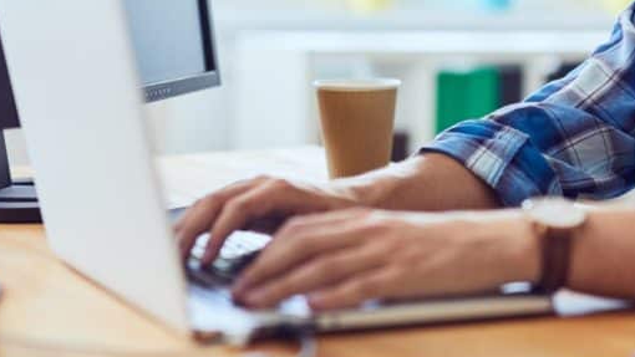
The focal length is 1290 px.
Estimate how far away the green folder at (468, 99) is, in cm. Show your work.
Opposite edges: (442, 70), (442, 131)
True size ≈ 16.1 cm
Size in the image = 131 − 70 = 61 px
Depth = focal length × true size ÷ size in the image = 1290 × 16.1 ÷ 61 = 340.5 cm
